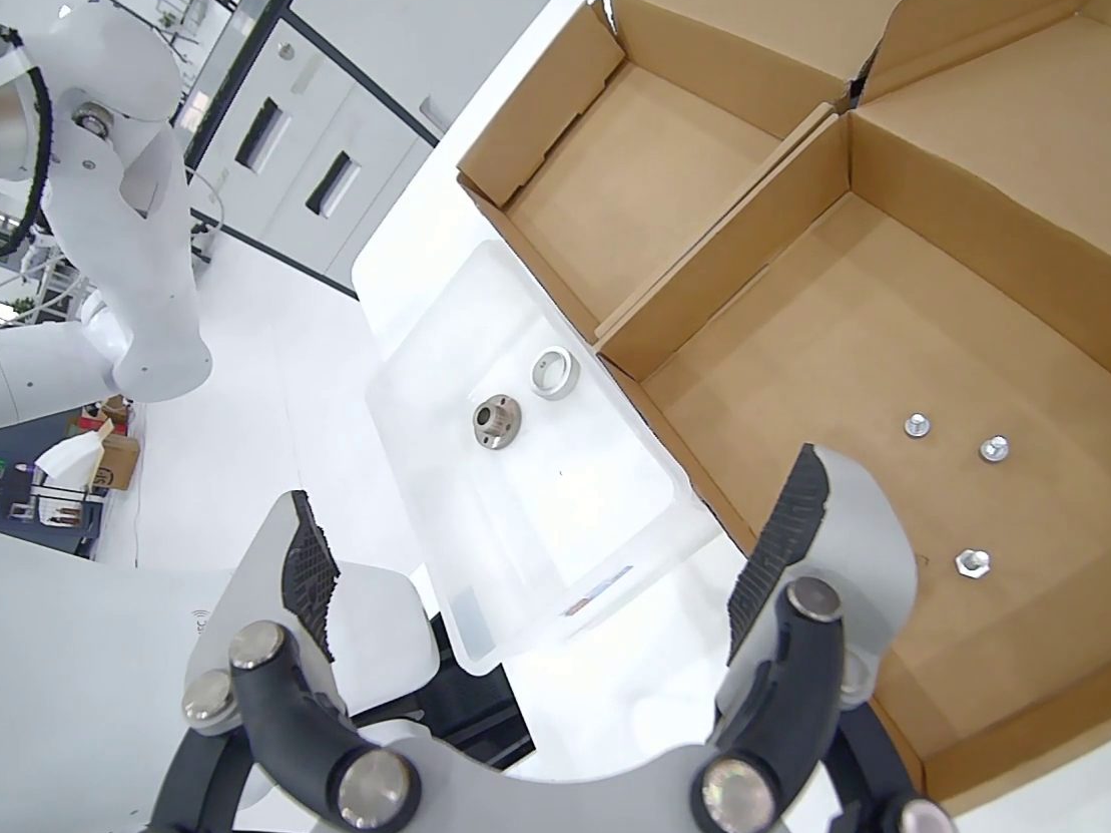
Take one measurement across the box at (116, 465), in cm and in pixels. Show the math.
Physical size ≈ 42.3 cm
Endpoints: (111, 488), (124, 436)
Apparent size = √((124 − 111)² + (488 − 436)²) = 54 px
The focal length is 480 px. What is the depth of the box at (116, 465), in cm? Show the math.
Distance = focal length × physical size / apparent size = 480 × 42.3 / 54 = 376.0 cm
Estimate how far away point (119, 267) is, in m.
0.363
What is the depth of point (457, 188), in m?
0.622
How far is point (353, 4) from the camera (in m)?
0.706
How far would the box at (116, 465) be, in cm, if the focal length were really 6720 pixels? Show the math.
Distance = focal length × physical size / apparent size = 6720 × 42.3 / 54 = 5264.0 cm
